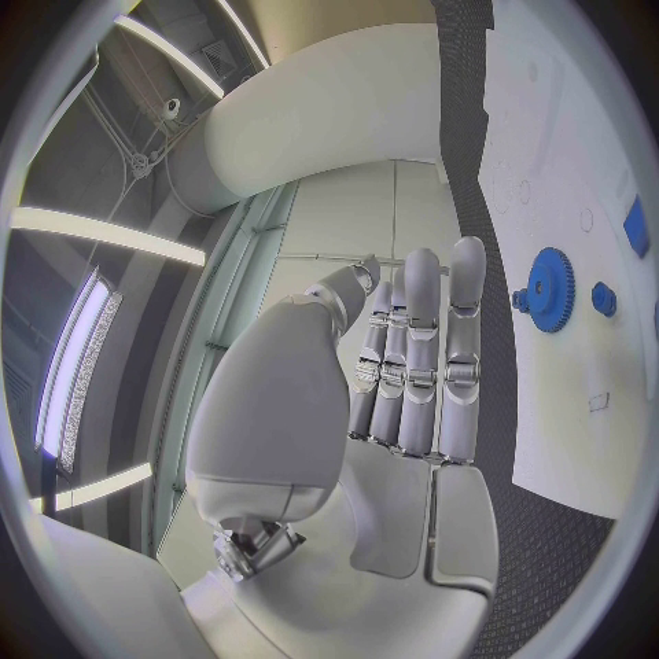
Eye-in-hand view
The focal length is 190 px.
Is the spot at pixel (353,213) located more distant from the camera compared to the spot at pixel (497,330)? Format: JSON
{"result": true}
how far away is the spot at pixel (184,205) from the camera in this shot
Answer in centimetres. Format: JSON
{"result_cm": 132.9}
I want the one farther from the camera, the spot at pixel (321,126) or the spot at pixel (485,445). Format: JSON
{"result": "spot at pixel (321,126)"}
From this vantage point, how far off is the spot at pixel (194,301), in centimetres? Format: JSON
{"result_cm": 128.0}
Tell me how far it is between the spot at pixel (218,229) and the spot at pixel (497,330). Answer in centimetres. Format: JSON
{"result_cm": 201.5}
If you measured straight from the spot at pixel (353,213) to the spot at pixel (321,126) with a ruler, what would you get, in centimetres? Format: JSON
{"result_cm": 49.3}
